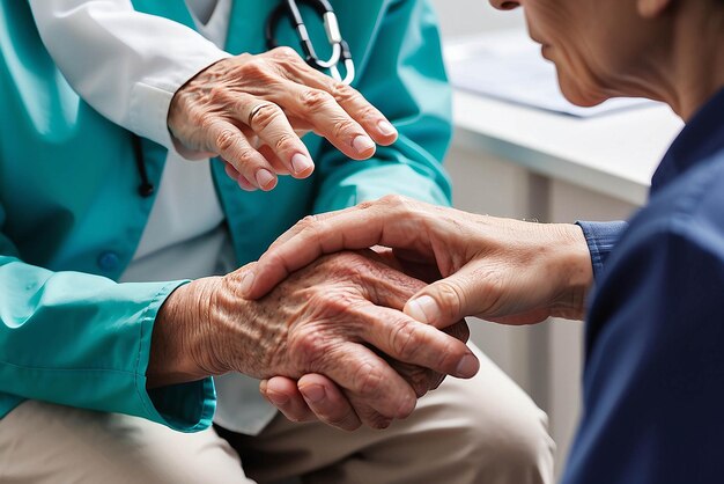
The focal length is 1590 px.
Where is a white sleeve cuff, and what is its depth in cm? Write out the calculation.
Pixel: (162, 96)
Edges: (137, 133), (209, 43)
Apparent size = √((209 - 137)² + (133 - 43)²) = 115 px
Actual size ≈ 8.0 cm
Distance = focal length · actual size / apparent size = 1590 · 8.0 / 115 = 110.6 cm
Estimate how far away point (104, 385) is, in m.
1.05
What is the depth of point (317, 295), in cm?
100.0
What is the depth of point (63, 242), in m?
1.13
